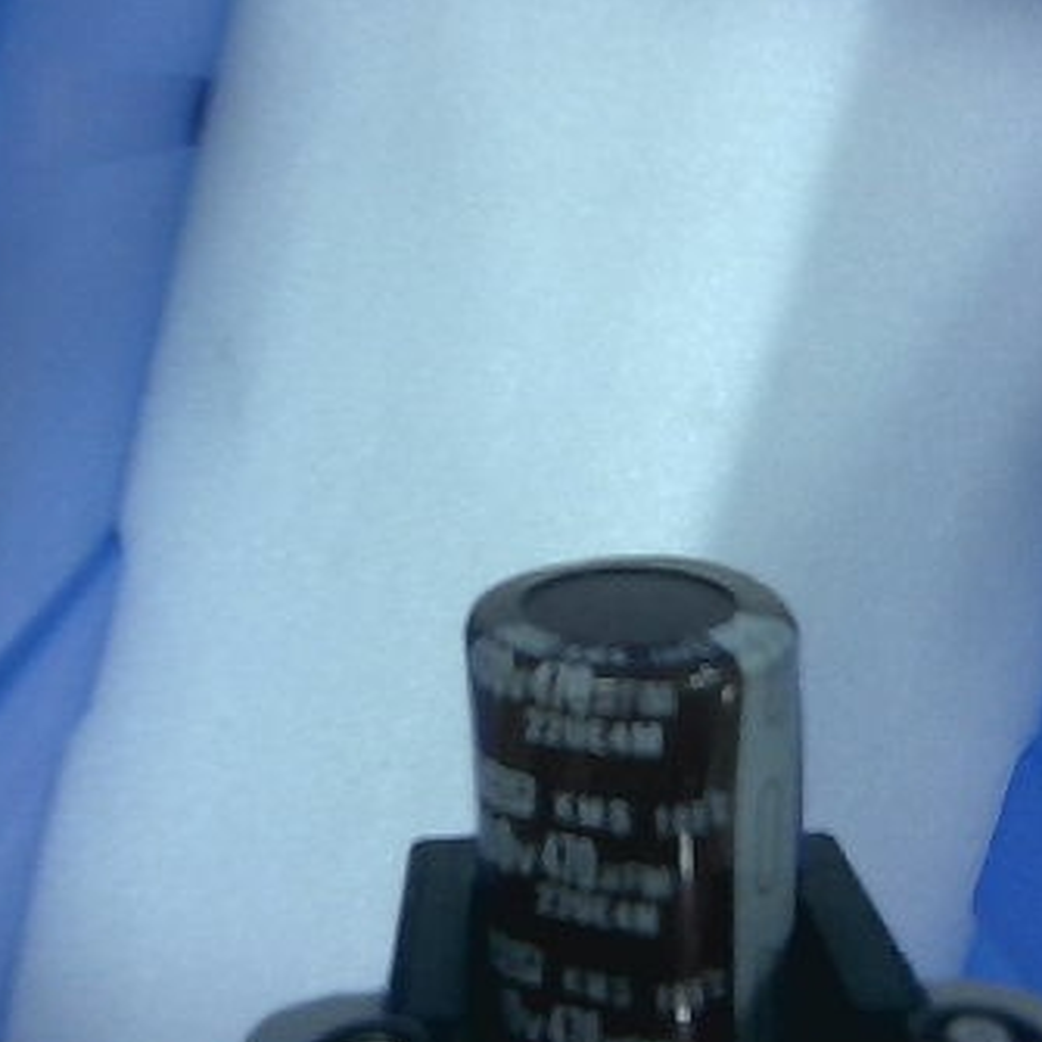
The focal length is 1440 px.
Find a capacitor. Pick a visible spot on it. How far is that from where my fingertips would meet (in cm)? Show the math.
Where the fingertips would meet: at (626, 923), depth ≈ 16.0 cm
Capacitor: at (629, 679), depth ≈ 12.6 cm
Ahead = object depth - fingertip depth = 12.6 - 16.0 = -3.4 cm
Right of the fingertips ≈ -0.2 cm
Down from the fingertips ≈ -3.4 cm
Total distance = √(ahead² + right² + down²) = √((-3.4)² + (-0.2)² + (-3.4)²) = 4.8 cm
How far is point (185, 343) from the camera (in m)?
0.28
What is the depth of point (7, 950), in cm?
29.0
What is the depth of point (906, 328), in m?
0.28
